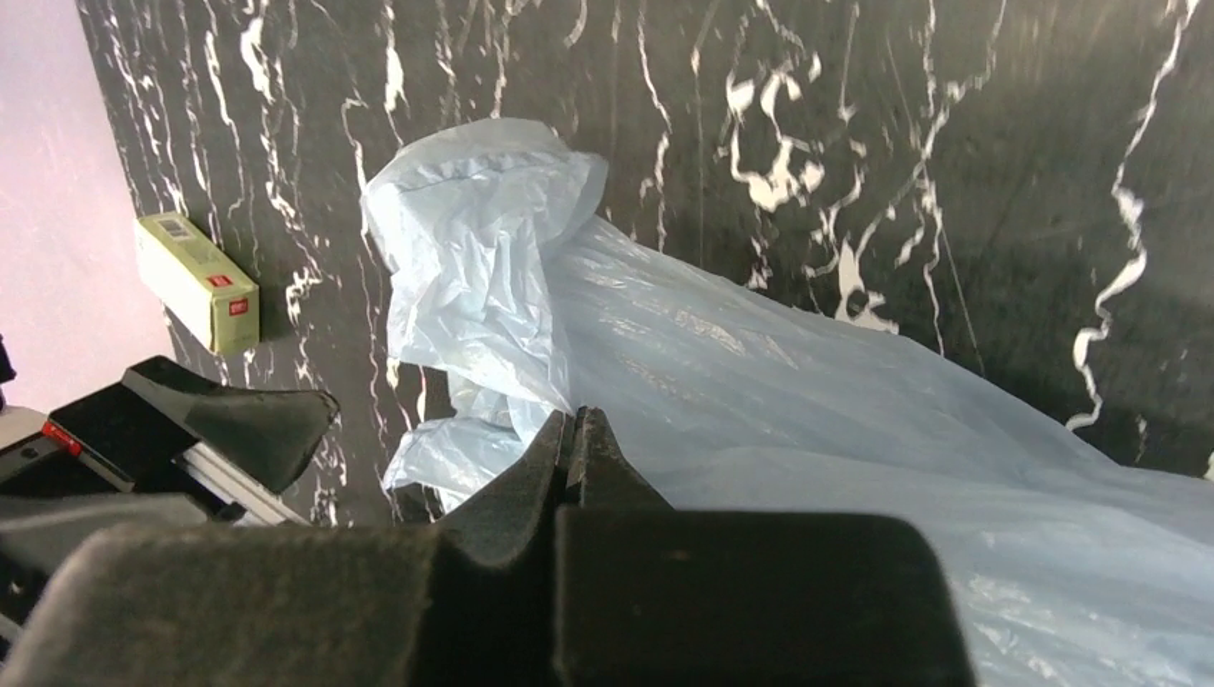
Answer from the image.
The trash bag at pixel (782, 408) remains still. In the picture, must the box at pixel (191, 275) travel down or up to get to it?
down
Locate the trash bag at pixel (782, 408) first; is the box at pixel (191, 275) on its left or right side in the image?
left
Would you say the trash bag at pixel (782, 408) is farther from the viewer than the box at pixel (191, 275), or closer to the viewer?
closer
